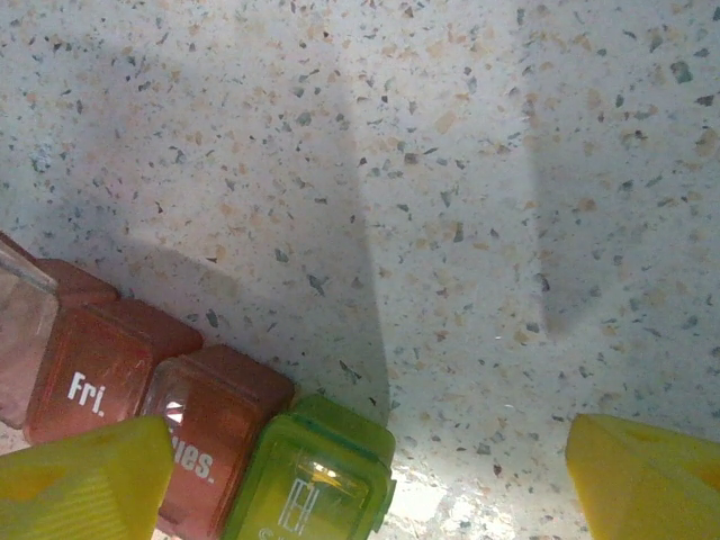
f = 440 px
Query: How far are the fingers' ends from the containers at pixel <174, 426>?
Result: 0.043 m.
